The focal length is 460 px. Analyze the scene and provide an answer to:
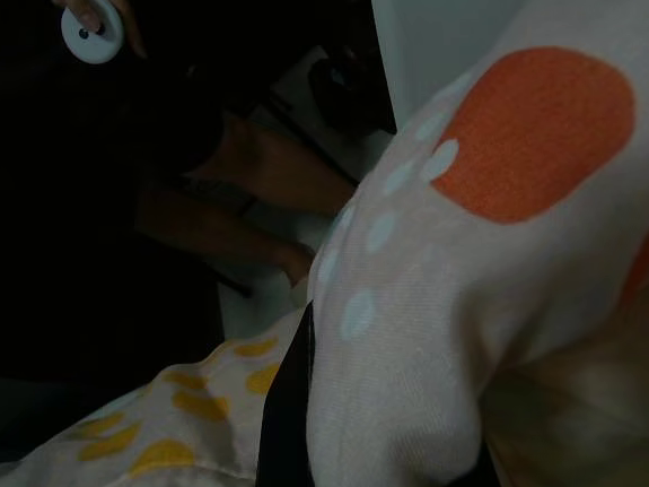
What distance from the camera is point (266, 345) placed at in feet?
0.482

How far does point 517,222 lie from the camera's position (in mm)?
58

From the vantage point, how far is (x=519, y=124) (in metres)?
0.060

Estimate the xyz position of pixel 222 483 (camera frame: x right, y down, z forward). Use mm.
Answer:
(-22, 53, 100)

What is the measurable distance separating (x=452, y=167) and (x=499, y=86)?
0.043ft

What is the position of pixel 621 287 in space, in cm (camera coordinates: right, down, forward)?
(4.1, 0.6, 6.4)

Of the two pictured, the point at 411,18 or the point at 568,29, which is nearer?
the point at 568,29

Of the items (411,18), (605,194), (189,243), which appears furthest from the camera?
(189,243)

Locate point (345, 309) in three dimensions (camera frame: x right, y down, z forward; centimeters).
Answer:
(0.3, 1.0, 6.7)

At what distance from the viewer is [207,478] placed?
0.099m

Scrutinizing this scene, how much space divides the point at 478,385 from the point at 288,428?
0.089ft

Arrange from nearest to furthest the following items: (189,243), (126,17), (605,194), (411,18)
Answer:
(605,194)
(411,18)
(126,17)
(189,243)

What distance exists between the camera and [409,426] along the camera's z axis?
2.20 inches

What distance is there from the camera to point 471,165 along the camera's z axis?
0.061 meters

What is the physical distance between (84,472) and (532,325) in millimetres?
112

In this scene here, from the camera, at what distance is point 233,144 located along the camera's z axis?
0.694m

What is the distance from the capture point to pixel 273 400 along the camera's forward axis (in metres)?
0.070

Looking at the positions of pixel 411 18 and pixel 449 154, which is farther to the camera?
pixel 411 18

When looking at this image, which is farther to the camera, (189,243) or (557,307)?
(189,243)

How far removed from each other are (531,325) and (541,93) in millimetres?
31

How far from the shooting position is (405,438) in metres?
0.056

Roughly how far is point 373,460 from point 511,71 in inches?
2.15
